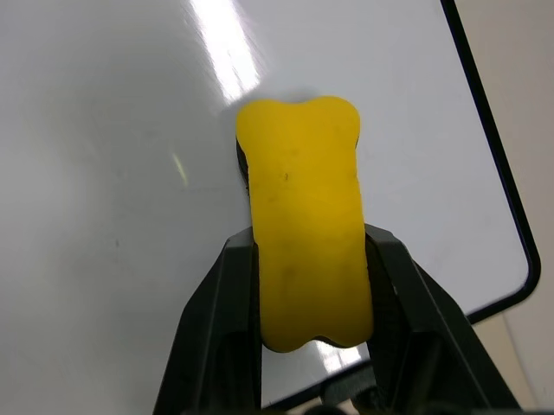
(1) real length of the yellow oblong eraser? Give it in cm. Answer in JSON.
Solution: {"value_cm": 5.9}
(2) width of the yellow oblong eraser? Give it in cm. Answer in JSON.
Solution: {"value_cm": 2.7}
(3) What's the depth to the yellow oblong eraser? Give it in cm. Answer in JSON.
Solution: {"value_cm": 8.9}
